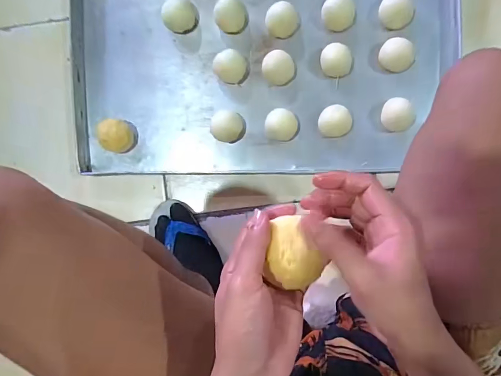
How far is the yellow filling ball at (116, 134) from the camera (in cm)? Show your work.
Endpoints: (96, 136), (137, 136)
Real size ≈ 7.5 cm
Apparent size = 137 - 96 = 41 px
Focal length ≈ 340 px
Distance from the camera = focal length · real size / apparent size = 340 · 7.5 / 41 = 62.2 cm
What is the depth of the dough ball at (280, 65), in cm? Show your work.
Endpoints: (278, 49), (278, 86)
Real size ≈ 6.9 cm
Apparent size = 86 - 49 = 37 px
Distance from the camera = focal length · real size / apparent size = 340 · 6.9 / 37 = 63.4 cm
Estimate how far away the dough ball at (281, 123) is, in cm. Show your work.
Endpoints: (264, 125), (299, 125)
Real size ≈ 6.4 cm
Apparent size = 299 - 264 = 35 px
Distance from the camera = focal length · real size / apparent size = 340 · 6.4 / 35 = 62.2 cm
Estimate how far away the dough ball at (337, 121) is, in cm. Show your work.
Endpoints: (317, 122), (352, 122)
Real size ≈ 6.5 cm
Apparent size = 352 - 317 = 35 px
Distance from the camera = focal length · real size / apparent size = 340 · 6.5 / 35 = 63.1 cm
